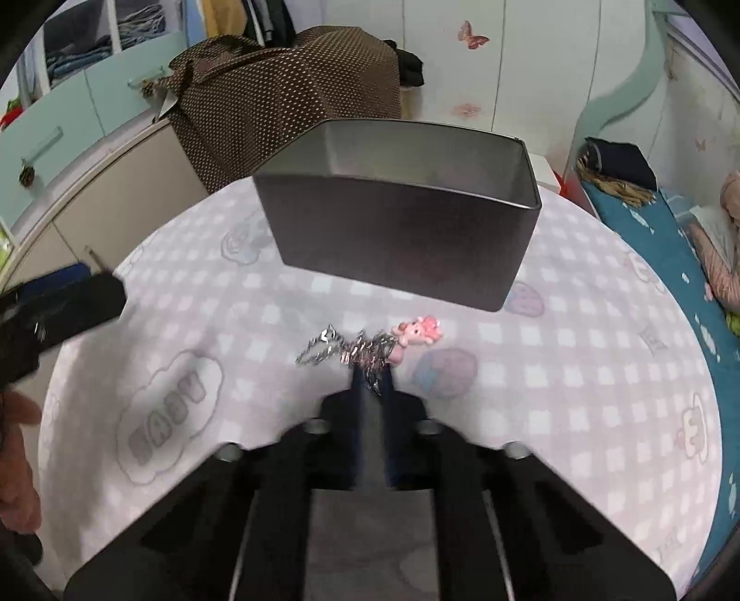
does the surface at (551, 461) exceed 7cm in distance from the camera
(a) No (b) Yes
b
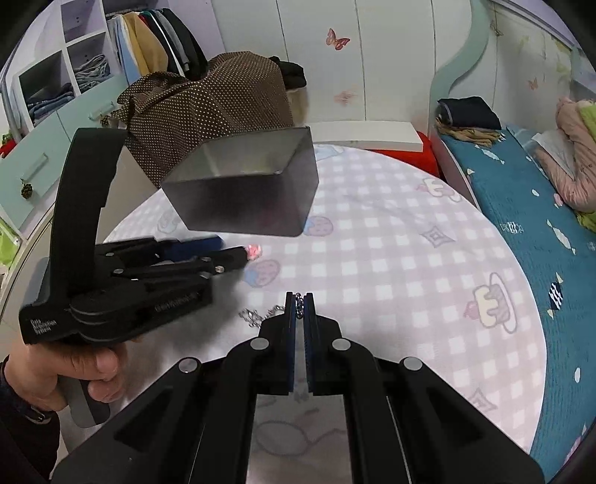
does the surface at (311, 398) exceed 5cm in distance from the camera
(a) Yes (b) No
a
